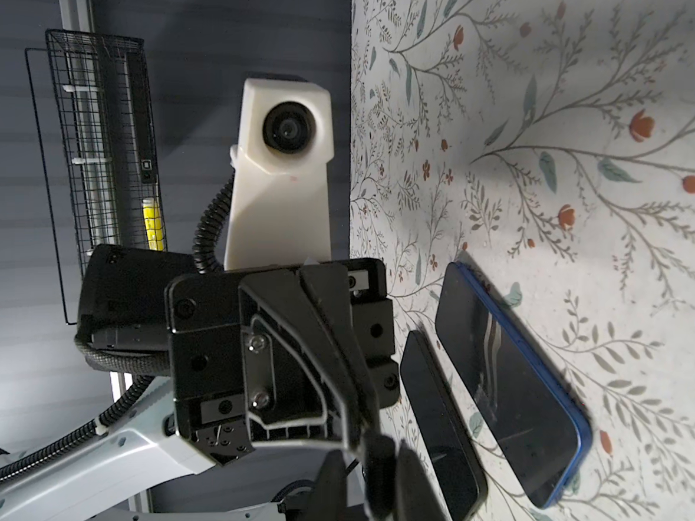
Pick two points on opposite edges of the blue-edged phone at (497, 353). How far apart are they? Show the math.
True size ≈ 14.6 cm
Edges: (448, 266), (569, 480)
Size in pixels = √((569 − 448)² + (480 − 266)²) = 246 px
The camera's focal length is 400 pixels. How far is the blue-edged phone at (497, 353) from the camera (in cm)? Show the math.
Distance = focal length × true size / size in pixels = 400 × 14.6 / 246 = 23.7 cm
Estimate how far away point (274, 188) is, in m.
0.156
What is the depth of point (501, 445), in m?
0.252
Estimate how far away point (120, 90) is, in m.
0.548
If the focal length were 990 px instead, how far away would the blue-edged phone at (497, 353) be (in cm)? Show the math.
Distance = focal length × true size / size in pixels = 990 × 14.6 / 246 = 58.8 cm
